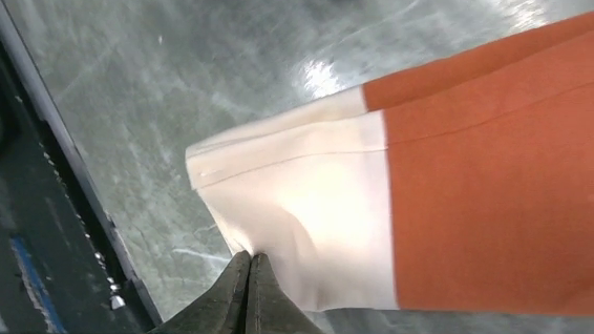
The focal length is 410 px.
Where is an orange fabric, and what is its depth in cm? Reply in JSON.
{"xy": [492, 152], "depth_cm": 12.1}
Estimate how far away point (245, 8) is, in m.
0.162
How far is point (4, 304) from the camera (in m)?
0.281
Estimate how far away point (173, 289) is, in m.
0.210
